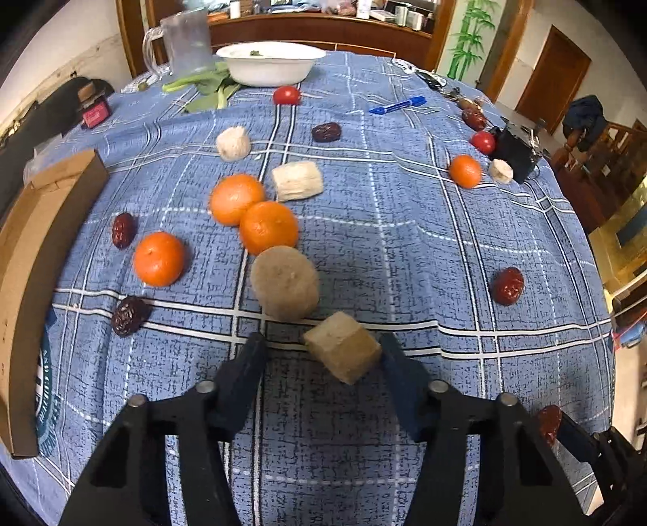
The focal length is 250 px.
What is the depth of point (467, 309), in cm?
14.1
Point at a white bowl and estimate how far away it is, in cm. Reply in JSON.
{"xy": [284, 62], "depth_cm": 21.8}
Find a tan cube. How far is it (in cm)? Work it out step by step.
Pixel: (340, 342)
Opposite edges: (320, 323), (368, 370)
Apparent span = √((368 - 320)² + (370 - 323)²) = 67 px
True span ≈ 2.9 cm
Distance from the camera = focal length · true span / apparent span = 250 · 2.9 / 67 = 10.8 cm
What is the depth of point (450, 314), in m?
0.137
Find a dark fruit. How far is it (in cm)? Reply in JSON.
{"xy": [131, 313], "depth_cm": 11.1}
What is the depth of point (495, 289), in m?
0.140
